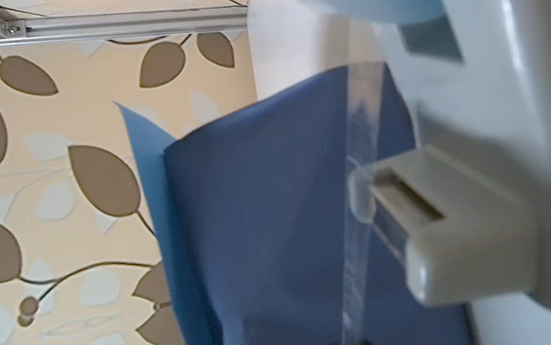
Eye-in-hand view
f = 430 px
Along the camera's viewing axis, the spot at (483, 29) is 5.0 centimeters out.
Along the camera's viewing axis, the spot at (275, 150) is 13.9 centimeters out.
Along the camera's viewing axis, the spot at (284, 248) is 13.3 centimeters out.
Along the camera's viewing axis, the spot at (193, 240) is 14.9 centimeters out.
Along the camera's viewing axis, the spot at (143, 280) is 82.9 centimeters out.
